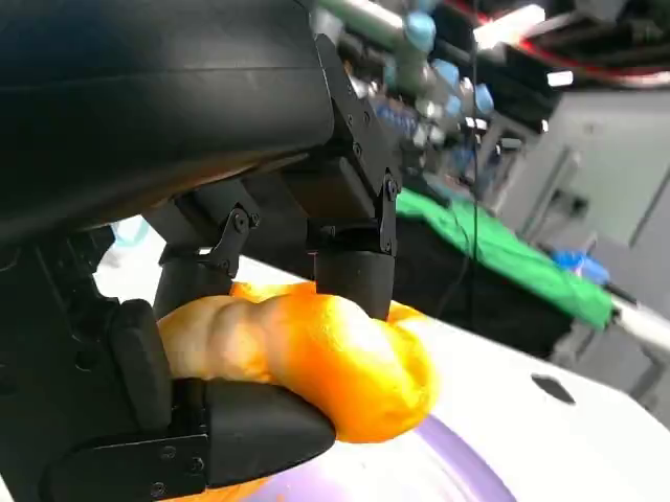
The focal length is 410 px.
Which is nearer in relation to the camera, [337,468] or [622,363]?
[337,468]

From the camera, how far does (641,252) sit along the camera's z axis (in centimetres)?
183.0

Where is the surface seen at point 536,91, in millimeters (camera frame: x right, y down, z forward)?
(2191, -1812, 4576)

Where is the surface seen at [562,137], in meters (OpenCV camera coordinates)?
(0.765, -0.399, 1.410)

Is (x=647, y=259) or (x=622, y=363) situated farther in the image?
(x=647, y=259)

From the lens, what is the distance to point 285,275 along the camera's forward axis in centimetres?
50.0

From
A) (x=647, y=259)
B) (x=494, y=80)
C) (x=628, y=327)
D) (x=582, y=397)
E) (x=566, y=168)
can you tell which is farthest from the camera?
(x=494, y=80)

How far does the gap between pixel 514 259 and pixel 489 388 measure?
1.341 feet

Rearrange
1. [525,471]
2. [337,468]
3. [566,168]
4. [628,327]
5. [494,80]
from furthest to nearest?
1. [494,80]
2. [566,168]
3. [628,327]
4. [525,471]
5. [337,468]

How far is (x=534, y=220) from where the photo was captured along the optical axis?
4.445 feet

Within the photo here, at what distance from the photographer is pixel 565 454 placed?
1.190 ft

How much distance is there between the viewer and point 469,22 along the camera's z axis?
12.807 ft

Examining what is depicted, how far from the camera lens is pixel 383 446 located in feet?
0.855

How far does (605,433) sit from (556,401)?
2.20 inches

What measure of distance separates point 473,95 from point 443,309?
2.509ft

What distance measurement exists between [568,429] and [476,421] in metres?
0.136

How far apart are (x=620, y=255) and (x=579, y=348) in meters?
1.390

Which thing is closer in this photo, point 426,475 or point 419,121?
point 426,475

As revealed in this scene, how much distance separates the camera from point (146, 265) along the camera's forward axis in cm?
36.4

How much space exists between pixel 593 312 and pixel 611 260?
4.724 ft

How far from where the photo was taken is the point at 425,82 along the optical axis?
1.106 m

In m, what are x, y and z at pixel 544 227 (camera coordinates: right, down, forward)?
(0.680, -0.084, 1.368)

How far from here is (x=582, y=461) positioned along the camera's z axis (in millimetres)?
363
